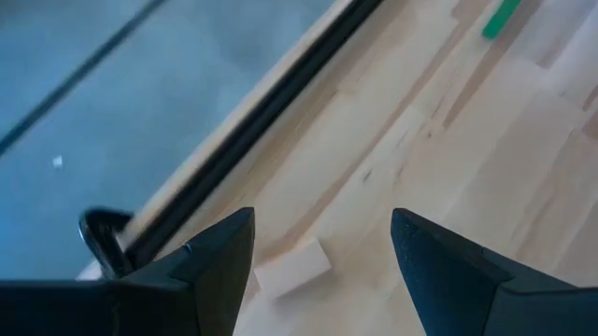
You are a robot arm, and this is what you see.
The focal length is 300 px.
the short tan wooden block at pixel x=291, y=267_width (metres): 0.030
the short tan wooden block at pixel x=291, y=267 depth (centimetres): 25.6
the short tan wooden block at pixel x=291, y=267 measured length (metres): 0.060
